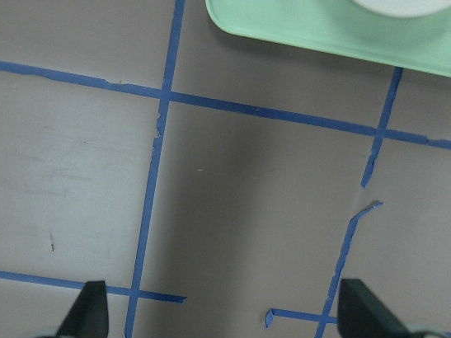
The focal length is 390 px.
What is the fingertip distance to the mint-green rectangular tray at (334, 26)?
33.5 cm.
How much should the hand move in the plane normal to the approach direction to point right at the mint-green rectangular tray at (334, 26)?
Right by 12.3 cm, up by 15.8 cm.
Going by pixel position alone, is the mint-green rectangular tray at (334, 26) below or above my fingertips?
Above.
